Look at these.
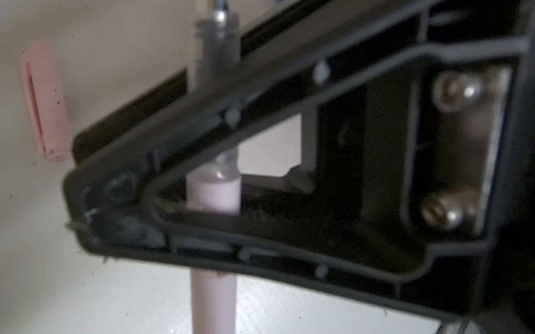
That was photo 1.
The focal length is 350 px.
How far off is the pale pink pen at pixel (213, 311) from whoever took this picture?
85 millimeters
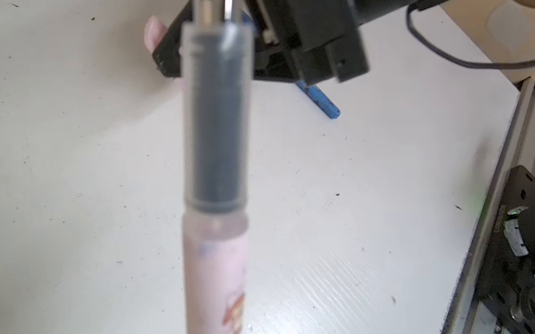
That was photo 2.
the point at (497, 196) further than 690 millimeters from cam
no
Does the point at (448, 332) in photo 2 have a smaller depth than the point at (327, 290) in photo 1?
no
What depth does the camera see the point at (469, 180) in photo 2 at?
428 millimeters
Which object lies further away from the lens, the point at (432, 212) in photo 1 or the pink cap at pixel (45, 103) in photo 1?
the pink cap at pixel (45, 103) in photo 1
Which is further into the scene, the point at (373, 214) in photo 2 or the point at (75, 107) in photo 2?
the point at (373, 214) in photo 2
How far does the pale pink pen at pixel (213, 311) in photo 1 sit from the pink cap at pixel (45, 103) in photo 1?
145 millimeters
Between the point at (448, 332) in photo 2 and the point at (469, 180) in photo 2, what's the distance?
171 millimeters
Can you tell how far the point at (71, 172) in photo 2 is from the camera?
212 millimeters
